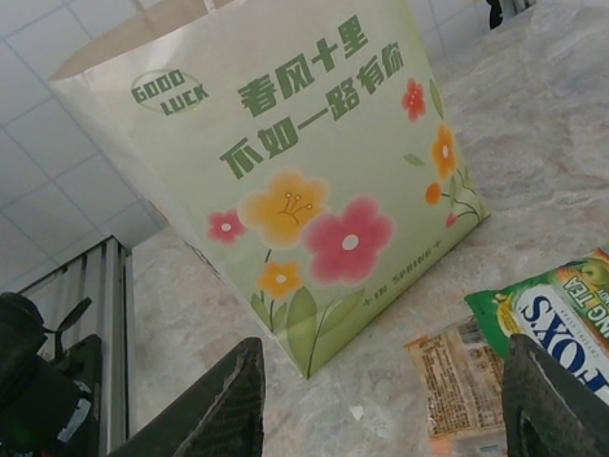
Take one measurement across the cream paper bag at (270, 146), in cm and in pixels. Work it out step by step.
True span ≈ 20.5 cm
Edge pixels: (176, 229), (413, 20)
Span in pixels = √((413 - 176)² + (229 - 20)²) = 316 px
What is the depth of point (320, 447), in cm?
33.5
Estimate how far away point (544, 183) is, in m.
0.46
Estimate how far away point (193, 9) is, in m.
0.39
